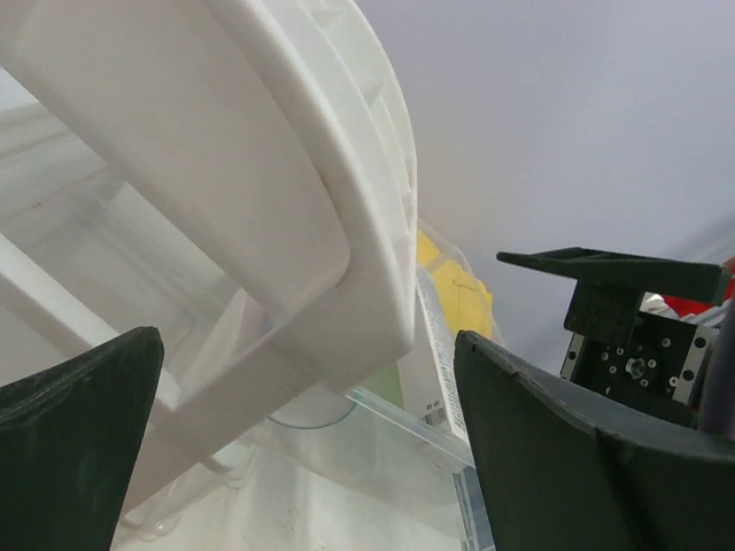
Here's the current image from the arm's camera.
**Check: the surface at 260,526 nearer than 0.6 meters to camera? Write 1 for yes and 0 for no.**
1

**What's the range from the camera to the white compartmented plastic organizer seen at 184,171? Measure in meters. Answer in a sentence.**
The camera is separated from the white compartmented plastic organizer seen at 184,171 by 0.127 meters.

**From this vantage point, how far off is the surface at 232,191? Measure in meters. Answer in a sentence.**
The distance between the lens and the surface at 232,191 is 0.128 meters.

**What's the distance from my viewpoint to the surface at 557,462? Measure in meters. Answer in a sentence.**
The distance between the lens and the surface at 557,462 is 0.086 meters.

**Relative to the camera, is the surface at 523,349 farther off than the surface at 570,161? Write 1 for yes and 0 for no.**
1

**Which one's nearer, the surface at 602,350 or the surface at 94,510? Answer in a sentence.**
Between the surface at 602,350 and the surface at 94,510, the lens is nearest to the surface at 94,510.

